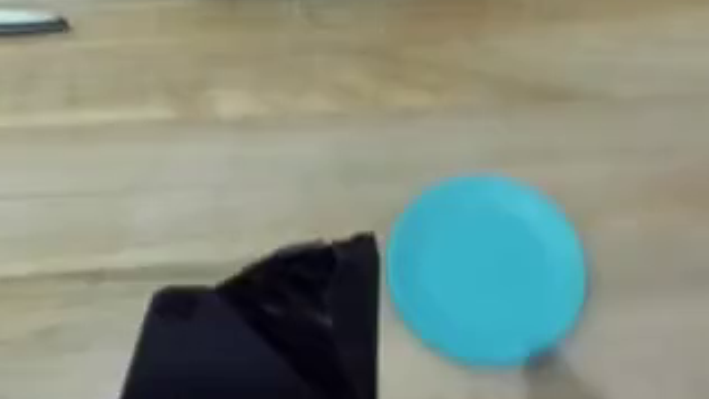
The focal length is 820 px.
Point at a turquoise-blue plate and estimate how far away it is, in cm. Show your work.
Position in the image: (483, 254)
Edges: (486, 175), (486, 364)
Size in the image = 364 - 175 = 189 px
True size ≈ 11.2 cm
Distance = focal length × true size / size in the image = 820 × 11.2 / 189 = 48.6 cm
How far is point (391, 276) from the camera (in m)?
0.466
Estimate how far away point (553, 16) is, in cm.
54.9
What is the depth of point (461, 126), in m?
0.512
